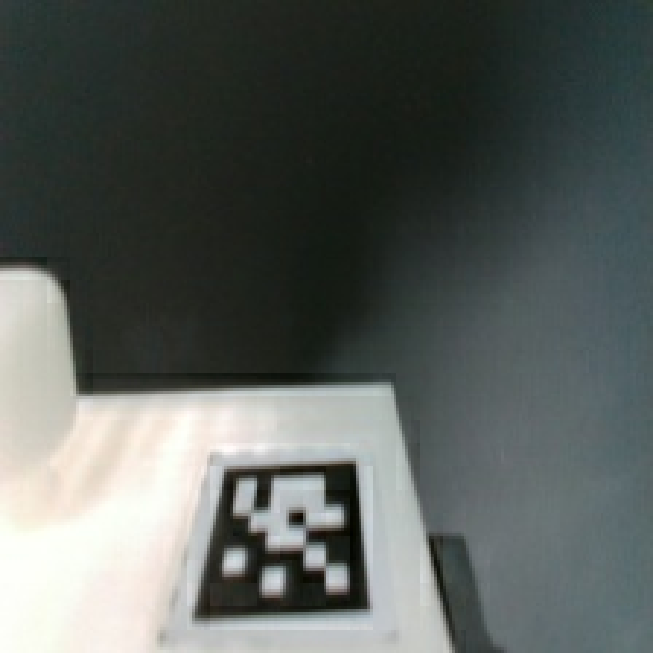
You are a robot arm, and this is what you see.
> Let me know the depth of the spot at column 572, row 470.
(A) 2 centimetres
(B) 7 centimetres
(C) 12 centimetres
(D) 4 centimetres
C
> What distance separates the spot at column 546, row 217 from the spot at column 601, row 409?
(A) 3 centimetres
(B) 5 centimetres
A
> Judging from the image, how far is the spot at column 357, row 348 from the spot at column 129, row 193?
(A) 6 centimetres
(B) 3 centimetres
A
